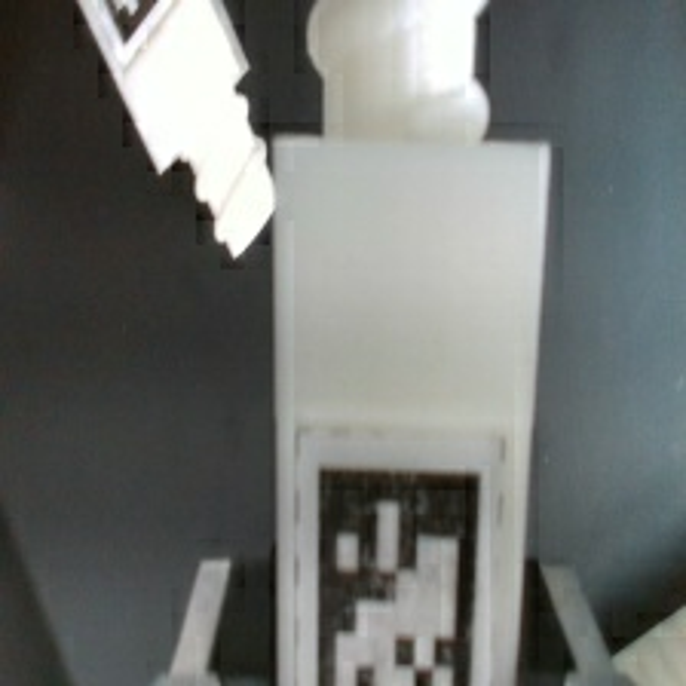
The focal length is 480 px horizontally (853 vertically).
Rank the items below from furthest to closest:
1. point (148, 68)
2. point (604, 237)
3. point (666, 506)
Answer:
point (666, 506)
point (604, 237)
point (148, 68)

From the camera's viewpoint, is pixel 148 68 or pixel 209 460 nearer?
pixel 148 68

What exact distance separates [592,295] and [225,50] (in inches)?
5.92

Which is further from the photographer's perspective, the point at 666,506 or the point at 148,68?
the point at 666,506

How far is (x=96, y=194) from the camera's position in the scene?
0.172m

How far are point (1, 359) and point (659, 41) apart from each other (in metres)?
0.255

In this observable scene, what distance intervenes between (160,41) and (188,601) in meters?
0.128

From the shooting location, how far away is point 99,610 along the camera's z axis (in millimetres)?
201

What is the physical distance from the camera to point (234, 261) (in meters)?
0.181

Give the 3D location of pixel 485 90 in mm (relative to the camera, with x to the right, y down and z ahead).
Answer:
(51, -51, 179)

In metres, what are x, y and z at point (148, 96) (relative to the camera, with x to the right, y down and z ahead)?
(-0.059, -0.040, 0.144)

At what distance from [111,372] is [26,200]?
44 mm

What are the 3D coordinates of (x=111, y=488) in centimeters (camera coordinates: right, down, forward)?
(-9.3, 3.4, 19.2)

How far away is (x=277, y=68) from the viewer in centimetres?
17.1

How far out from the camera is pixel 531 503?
210mm

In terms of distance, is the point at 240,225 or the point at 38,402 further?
the point at 38,402

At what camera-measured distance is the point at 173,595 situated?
0.203 meters

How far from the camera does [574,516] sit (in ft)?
0.700

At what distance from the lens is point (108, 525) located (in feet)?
0.639

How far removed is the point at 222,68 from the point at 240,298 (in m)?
0.052

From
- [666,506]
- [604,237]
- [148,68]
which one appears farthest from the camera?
[666,506]

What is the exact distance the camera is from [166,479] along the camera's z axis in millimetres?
194

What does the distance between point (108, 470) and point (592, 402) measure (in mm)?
198
